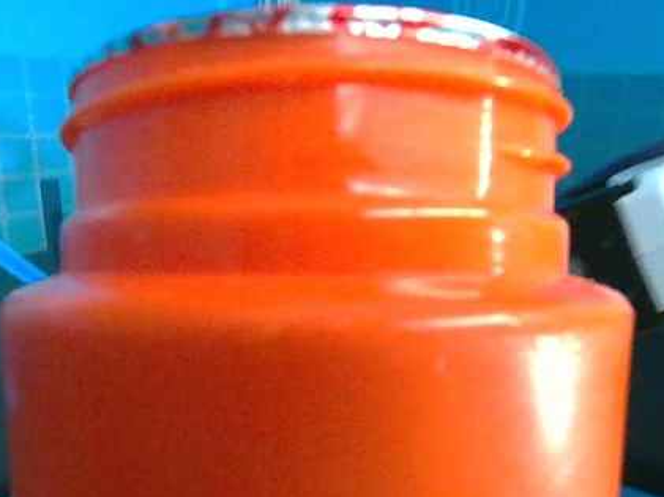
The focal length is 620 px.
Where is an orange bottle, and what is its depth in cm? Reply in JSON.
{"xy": [319, 422], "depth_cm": 4.2}
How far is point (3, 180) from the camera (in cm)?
54.3
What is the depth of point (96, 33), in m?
0.582
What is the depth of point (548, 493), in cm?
4.6
